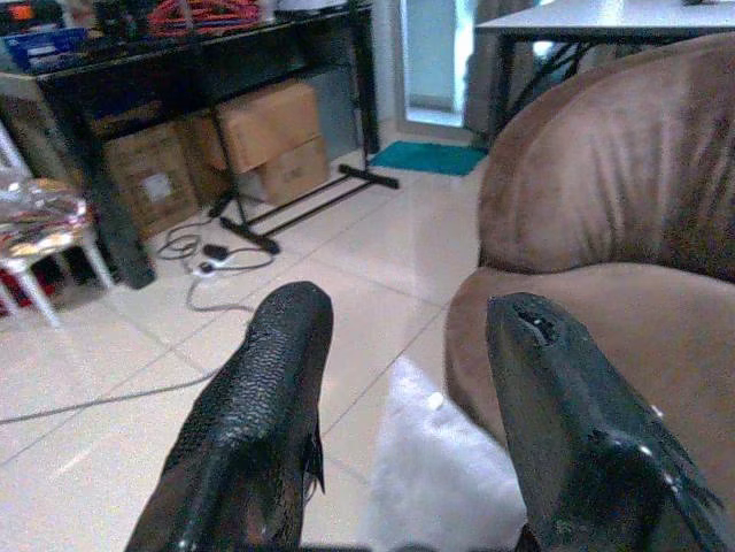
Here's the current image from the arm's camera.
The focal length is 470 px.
1. Out of the point at <530, 472> and the point at <671, 162>, which is closer in? Answer in a sentence.
Of the point at <530, 472> and the point at <671, 162>, the shallower in depth is the point at <530, 472>.
2. Let me know the depth of the point at <639, 211>. Answer in a sentence.
In this image, the depth of the point at <639, 211> is roughly 814 millimeters.
3. From this vantage point, how far off is the point at <49, 432>? Answer in a sentence.
From the viewpoint of this photo, the point at <49, 432> is 1117 millimeters away.
4. Camera-to-point at <455, 368> range? Answer in a sentence.
The point at <455, 368> sits 729 millimeters from the camera.
5. Please determine how far apart the point at <49, 432> and the point at <295, 365> are. Answer in a sentence.
The estimated distance from the point at <295, 365> to the point at <49, 432> is 1353 millimeters.
6. please estimate depth for the point at <21, 235>
Answer in a sentence.
The photo places the point at <21, 235> at a depth of 1317 millimeters.
7. Depth reading at the point at <295, 365>? Answer in a sentence.
The estimated depth of the point at <295, 365> from the camera is 69 millimeters.
